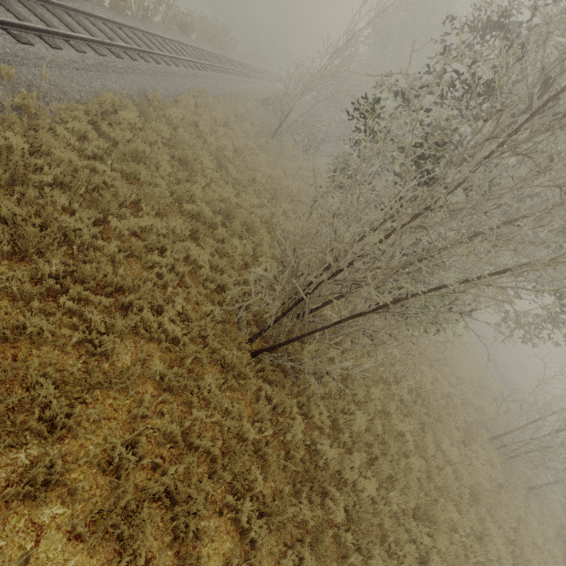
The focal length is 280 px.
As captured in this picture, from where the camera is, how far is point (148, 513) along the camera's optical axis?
3725mm

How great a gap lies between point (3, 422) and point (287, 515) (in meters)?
4.22

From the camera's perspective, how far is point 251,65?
32.3 meters

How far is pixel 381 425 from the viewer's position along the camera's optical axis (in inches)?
327

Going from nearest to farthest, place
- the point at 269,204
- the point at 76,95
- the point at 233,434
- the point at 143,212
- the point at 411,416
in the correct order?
the point at 233,434, the point at 269,204, the point at 143,212, the point at 76,95, the point at 411,416

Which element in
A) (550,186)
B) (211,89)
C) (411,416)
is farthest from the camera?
(211,89)

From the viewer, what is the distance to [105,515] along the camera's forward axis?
145 inches

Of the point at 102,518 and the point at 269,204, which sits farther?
the point at 269,204

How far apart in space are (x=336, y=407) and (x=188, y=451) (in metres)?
3.86

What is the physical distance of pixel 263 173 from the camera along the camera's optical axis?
1430cm

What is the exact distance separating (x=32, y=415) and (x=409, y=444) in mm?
8959

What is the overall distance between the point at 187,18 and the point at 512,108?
1037 inches

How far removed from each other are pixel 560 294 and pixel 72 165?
45.1 ft

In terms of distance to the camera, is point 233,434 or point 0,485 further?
point 233,434

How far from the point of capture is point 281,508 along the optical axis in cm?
470

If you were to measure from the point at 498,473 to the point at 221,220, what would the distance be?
1506 cm

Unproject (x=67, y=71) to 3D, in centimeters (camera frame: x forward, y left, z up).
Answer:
(814, 619, 609)

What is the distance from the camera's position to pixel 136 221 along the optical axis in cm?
636

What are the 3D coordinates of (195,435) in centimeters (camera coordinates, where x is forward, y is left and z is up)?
(461, 142, -248)

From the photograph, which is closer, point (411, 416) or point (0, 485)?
point (0, 485)

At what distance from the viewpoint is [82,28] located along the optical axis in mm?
10047

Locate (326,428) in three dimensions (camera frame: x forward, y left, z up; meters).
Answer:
(6.80, -1.05, -3.50)
